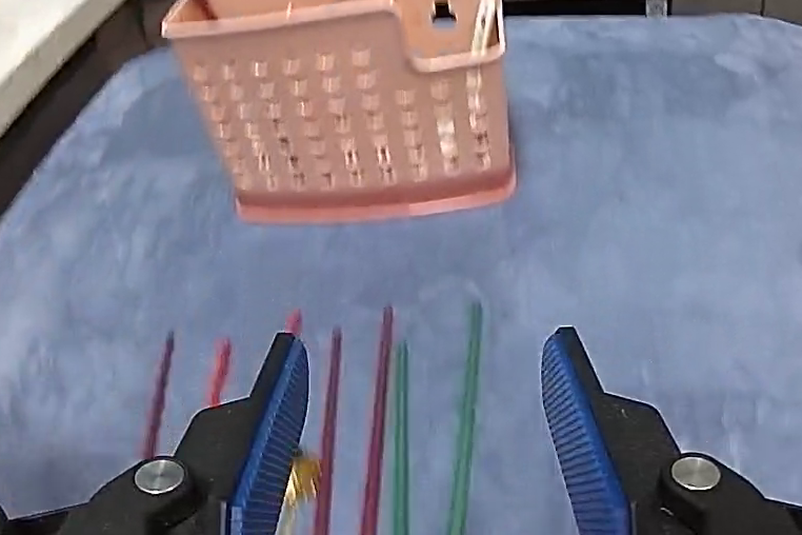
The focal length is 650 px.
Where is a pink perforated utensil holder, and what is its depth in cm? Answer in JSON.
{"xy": [353, 104], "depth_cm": 35.8}
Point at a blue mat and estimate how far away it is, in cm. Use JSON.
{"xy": [684, 220], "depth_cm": 37.2}
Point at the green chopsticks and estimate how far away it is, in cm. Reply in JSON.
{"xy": [457, 515], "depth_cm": 26.6}
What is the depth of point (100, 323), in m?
0.378
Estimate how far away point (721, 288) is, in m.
0.331
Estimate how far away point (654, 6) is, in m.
0.731
